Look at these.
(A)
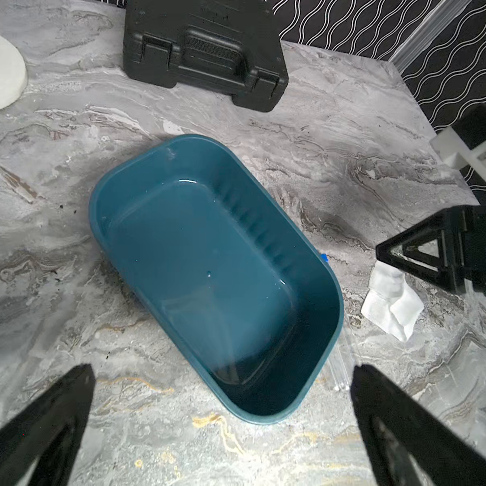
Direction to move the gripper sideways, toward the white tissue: right.
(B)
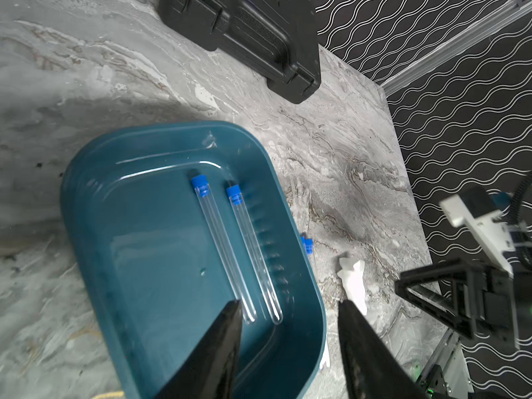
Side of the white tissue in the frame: right.
